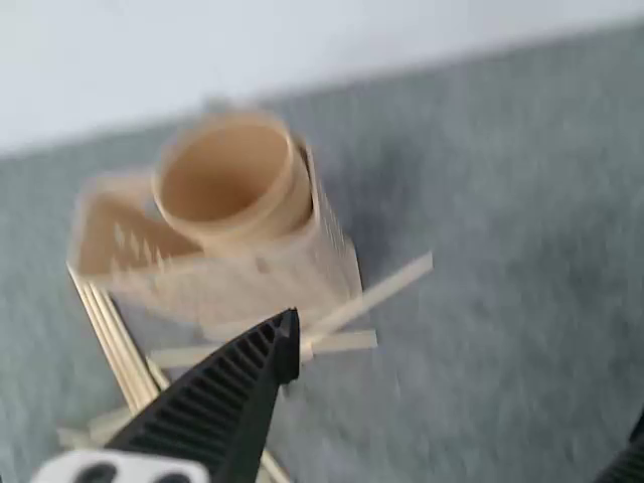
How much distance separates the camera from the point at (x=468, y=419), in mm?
321 mm
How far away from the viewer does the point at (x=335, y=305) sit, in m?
0.370 m
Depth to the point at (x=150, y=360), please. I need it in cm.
39.6 cm
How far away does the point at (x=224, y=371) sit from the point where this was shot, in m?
0.100 m
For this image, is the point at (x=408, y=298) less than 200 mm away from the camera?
no
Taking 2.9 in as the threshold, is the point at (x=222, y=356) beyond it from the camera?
yes
